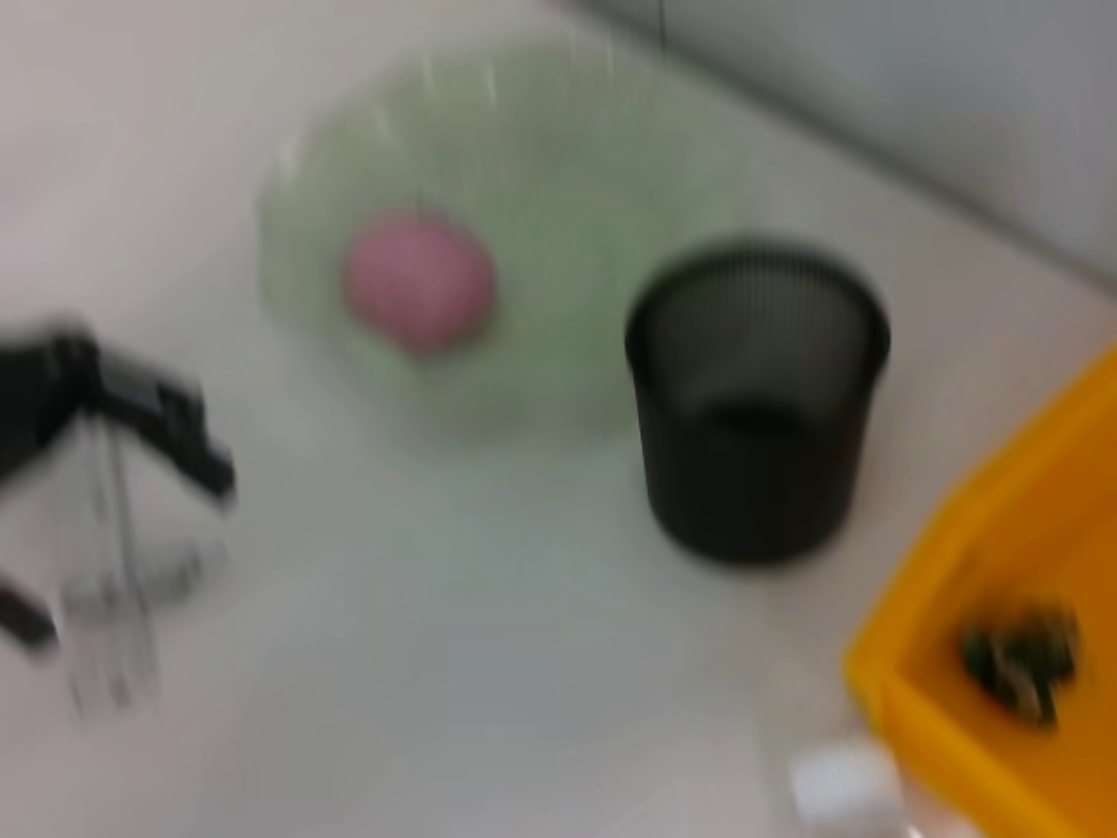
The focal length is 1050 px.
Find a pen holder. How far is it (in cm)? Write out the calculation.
Position in the image: (754, 404)
Edges: (702, 555), (781, 243)
Apparent span = √((781 - 702)² + (555 - 243)²) = 322 px
True span ≈ 11.6 cm
Depth = focal length · true span / apparent span = 1050 · 11.6 / 322 = 37.8 cm
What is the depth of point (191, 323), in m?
0.512
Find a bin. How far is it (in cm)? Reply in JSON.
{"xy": [978, 697], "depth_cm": 35.1}
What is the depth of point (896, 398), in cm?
43.5
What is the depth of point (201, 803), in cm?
37.0
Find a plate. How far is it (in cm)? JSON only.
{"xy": [522, 229], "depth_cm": 51.8}
